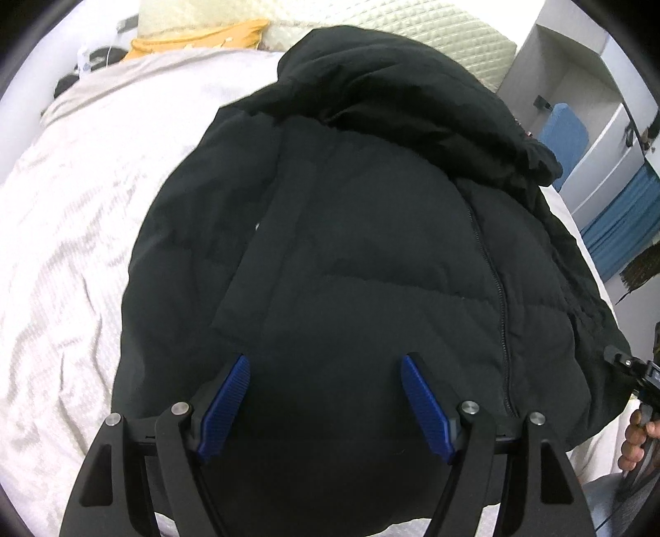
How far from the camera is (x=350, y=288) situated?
15.1cm

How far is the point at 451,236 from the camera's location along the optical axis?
0.636 ft

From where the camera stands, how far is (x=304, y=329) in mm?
133

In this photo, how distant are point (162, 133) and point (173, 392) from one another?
1.233 ft

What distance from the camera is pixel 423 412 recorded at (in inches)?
3.39

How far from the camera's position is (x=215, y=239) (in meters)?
0.15

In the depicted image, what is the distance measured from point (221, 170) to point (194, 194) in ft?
0.09

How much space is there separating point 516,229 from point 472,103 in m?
0.15

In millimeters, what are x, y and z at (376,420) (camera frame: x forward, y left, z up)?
(119, -27, -69)

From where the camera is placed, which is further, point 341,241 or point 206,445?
point 341,241

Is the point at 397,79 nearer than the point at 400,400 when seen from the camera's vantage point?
No

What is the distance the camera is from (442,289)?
168 mm

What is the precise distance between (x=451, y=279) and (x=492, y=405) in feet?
0.33

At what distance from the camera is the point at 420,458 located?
0.11 m

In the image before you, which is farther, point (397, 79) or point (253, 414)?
point (397, 79)

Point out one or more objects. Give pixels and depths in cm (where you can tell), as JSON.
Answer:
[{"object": "blue curtain", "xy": [619, 218]}, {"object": "yellow pillow", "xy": [198, 35]}, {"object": "blue chair", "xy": [565, 132]}, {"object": "pale textured bed cover", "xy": [69, 256]}, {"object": "quilted headboard", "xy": [433, 29]}, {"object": "black puffy hooded jacket", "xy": [371, 247], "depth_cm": 16.9}]

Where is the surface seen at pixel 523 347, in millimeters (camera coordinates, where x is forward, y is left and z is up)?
(167, -172, -51)

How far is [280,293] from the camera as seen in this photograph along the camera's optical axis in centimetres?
14.1
